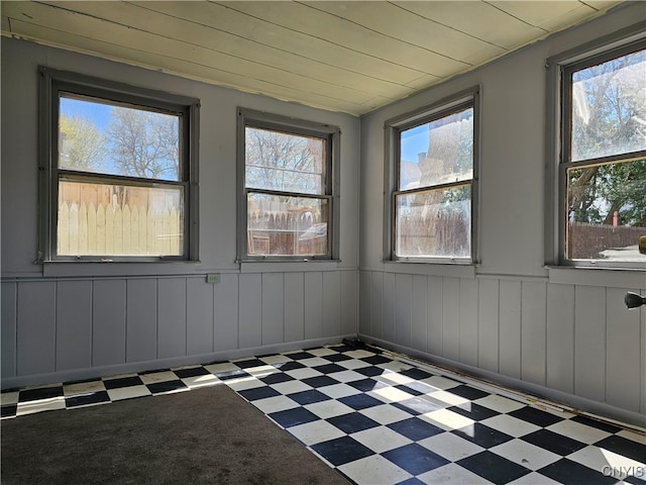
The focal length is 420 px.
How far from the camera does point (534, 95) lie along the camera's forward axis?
3.12 meters

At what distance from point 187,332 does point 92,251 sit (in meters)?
1.05

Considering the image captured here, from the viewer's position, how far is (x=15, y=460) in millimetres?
2074

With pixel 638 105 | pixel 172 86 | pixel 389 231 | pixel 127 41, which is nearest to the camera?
pixel 638 105

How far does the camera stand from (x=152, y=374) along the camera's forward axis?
3.52 metres

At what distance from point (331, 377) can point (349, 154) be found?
2.49 meters

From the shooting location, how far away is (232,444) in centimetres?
230

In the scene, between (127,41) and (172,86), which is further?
(172,86)

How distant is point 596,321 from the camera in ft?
8.96

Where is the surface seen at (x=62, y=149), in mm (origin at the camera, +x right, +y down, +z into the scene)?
(-2052, -734, 3332)

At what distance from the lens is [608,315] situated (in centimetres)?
267

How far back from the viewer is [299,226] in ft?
14.8

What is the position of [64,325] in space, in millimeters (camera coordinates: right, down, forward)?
(-1997, 642, 3268)

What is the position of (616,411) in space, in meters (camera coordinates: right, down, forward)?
(1.81, 1.05, 2.62)

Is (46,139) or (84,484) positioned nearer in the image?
(84,484)

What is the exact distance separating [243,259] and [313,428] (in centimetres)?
199

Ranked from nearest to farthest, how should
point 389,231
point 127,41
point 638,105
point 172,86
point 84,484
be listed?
point 84,484 → point 638,105 → point 127,41 → point 172,86 → point 389,231

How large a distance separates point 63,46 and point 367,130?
9.61 ft

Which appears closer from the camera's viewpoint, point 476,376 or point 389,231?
point 476,376

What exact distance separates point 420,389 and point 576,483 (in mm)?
1342

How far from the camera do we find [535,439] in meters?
2.38

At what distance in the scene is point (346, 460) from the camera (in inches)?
84.7

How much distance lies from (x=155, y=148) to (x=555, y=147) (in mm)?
3195
